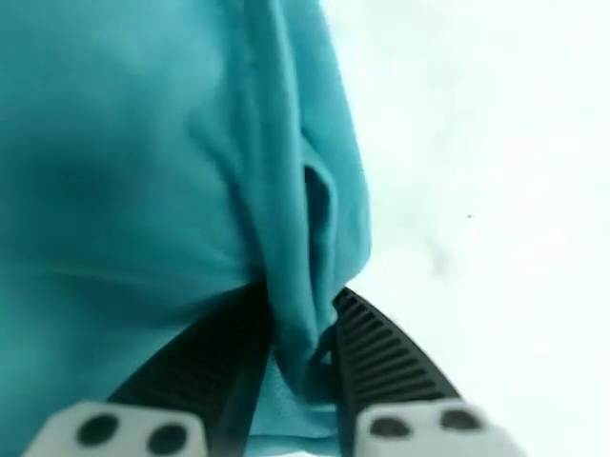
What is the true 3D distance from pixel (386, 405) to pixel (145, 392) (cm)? 4.7
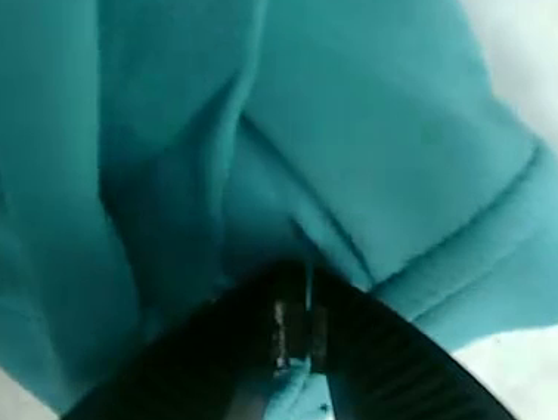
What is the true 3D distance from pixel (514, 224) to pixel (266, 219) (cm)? 4.6
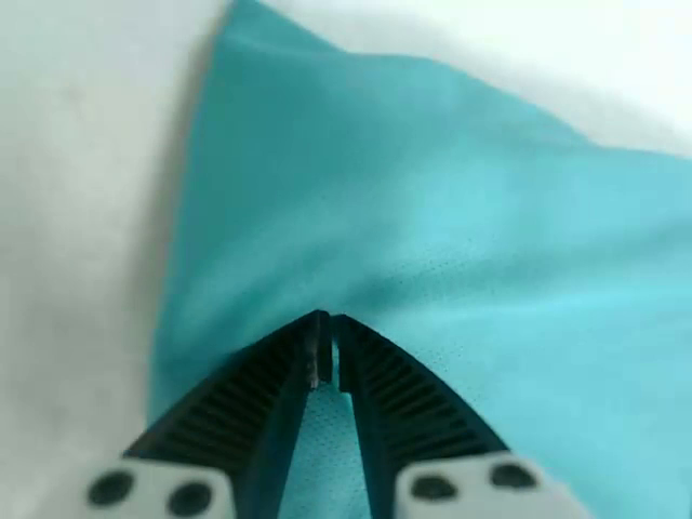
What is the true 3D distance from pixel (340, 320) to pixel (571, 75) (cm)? 9.7
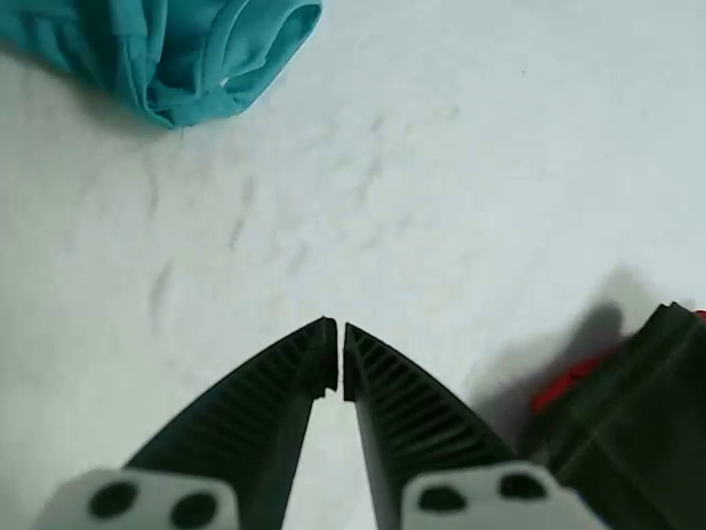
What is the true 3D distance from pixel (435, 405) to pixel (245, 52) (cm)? 18.3
